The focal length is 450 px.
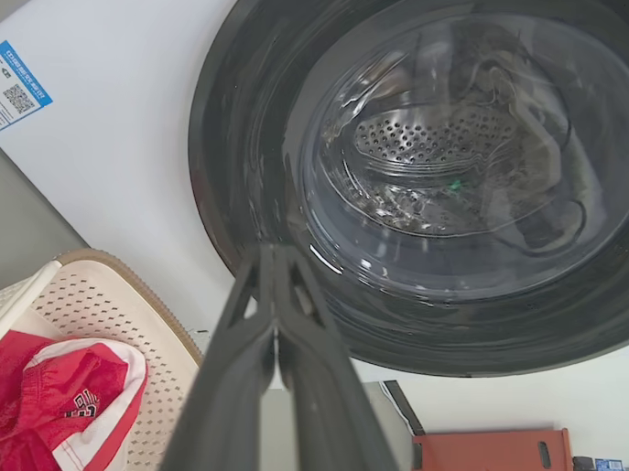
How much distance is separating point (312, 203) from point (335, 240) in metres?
0.050

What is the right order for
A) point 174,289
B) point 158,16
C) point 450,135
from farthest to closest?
1. point 174,289
2. point 450,135
3. point 158,16

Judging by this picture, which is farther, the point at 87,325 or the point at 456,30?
the point at 87,325

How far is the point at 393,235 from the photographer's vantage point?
0.510 meters

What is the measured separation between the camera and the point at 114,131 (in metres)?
0.434

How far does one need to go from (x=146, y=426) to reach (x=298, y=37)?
49.4cm

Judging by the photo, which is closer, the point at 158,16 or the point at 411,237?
the point at 158,16

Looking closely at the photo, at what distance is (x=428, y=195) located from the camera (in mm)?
495

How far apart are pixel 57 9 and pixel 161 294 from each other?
1.130 feet

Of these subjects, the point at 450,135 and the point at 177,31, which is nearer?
the point at 177,31

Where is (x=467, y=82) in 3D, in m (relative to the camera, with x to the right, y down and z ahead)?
(0.141, -0.142, 0.413)

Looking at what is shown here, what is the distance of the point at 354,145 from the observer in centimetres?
45.5

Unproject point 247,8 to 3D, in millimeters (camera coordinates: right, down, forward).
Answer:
(-53, -180, 335)

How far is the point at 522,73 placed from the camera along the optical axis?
39.4cm

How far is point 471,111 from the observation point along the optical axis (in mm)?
434

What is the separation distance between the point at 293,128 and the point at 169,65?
0.419 feet

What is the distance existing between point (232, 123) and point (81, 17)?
0.167 meters

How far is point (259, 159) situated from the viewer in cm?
42.3

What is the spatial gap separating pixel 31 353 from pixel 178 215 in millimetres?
212

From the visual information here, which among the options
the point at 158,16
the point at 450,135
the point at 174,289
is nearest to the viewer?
the point at 158,16

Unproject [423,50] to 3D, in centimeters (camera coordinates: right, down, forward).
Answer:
(9.6, -16.3, 38.8)

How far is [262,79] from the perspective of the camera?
0.376 meters

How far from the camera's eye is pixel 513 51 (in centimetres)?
38.0
